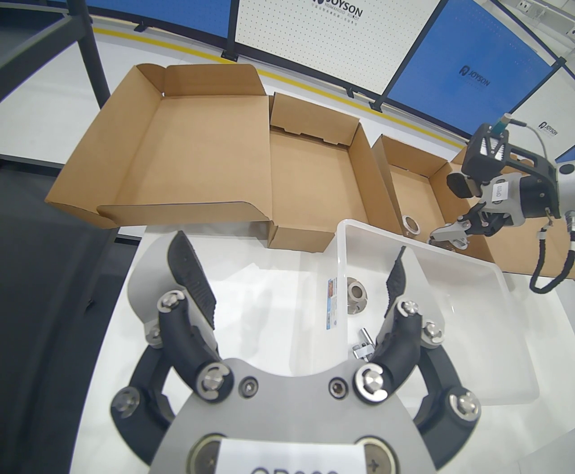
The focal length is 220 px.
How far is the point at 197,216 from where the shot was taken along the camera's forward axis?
261 mm

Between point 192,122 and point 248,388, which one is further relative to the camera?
point 192,122

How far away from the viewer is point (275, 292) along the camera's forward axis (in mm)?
311

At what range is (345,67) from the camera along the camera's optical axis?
1.813 metres

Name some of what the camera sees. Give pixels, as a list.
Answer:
- clear tray (471,313)

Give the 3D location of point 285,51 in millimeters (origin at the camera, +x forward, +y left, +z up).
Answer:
(1717, -3, 1560)

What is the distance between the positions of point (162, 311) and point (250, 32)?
2257 millimetres

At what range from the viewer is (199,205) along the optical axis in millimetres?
240

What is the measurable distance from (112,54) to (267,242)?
2.196 meters

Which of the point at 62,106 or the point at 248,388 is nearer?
the point at 248,388

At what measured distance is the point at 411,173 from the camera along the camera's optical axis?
54.6 cm

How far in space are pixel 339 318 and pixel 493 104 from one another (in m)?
3.230

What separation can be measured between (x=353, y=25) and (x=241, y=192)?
2.106m

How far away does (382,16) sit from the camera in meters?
1.494

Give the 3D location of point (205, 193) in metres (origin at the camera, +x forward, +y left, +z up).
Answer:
(0.301, 0.111, 0.065)

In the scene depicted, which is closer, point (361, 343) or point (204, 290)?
point (204, 290)

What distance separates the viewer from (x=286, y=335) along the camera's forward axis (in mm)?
289

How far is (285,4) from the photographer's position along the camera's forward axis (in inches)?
57.40
